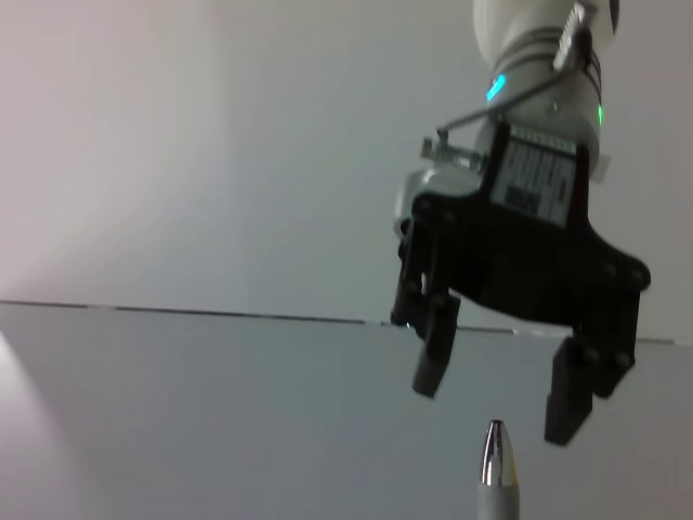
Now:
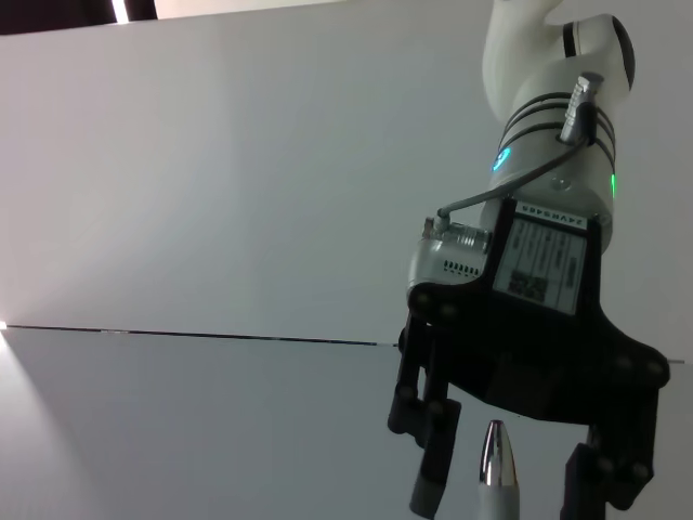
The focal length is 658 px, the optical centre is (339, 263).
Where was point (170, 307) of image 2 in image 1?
[158, 282]
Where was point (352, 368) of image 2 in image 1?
[342, 346]
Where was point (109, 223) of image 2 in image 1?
[97, 196]
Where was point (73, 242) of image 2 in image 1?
[59, 215]
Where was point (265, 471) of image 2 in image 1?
[254, 446]
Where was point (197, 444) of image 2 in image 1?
[185, 419]
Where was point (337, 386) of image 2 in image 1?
[327, 362]
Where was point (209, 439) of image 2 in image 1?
[197, 414]
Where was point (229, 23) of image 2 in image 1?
out of view
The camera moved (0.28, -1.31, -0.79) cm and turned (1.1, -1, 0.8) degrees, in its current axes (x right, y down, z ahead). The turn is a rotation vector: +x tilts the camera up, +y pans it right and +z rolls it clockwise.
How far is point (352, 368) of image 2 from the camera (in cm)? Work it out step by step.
In image 1: (342, 346)
Lens distortion: small
Without the rotation = (342, 346) rotated by (-1.1, 1, -0.8) degrees = (355, 359)
Shift in y = 359 - 368 = -9 px, too small to triangulate
Depth: about 78.7 cm
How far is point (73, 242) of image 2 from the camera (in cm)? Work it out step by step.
In image 1: (59, 215)
Lens distortion: small
Without the rotation = (59, 215) rotated by (-1.1, 1, -0.8) degrees = (72, 232)
Shift in y = 232 - 242 = -10 px
Pixels from centre = 232 - 263 = -31 px
Depth = (focal length * move down - pixels from centre * move ahead) / shift = (658 * (-1.31) - (-31) * (-0.79)) / (-10) = (-861.98 - 24.49) / (-10) = -886.47 / (-10) = 88.6 cm
